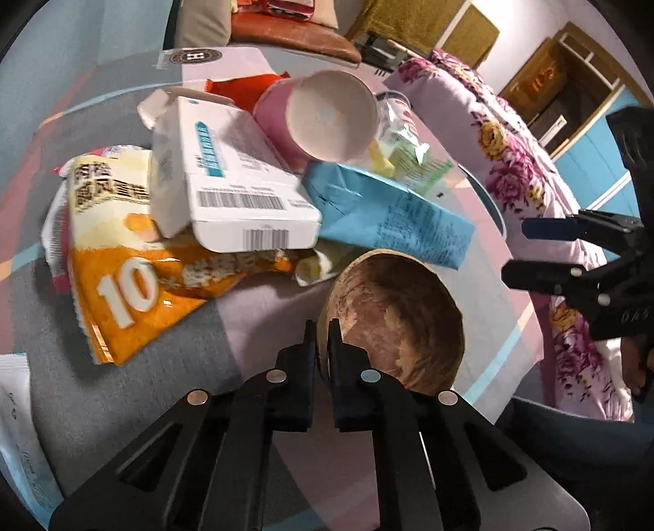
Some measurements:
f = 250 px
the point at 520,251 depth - 45 cm
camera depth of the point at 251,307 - 13 cm
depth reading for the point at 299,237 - 11 cm
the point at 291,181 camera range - 12 cm
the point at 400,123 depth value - 22 cm
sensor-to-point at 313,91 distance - 11 cm
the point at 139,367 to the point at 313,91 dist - 17 cm
